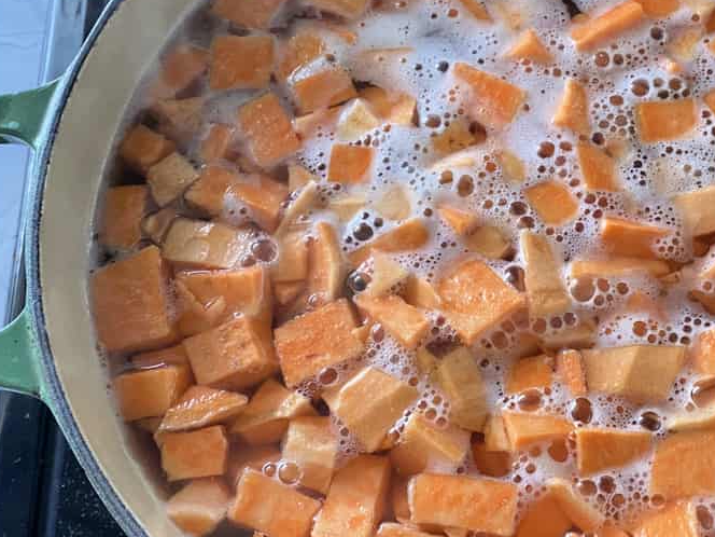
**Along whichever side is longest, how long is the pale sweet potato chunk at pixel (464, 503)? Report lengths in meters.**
~0.03m

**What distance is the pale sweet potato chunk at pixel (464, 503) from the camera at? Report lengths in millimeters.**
~467mm

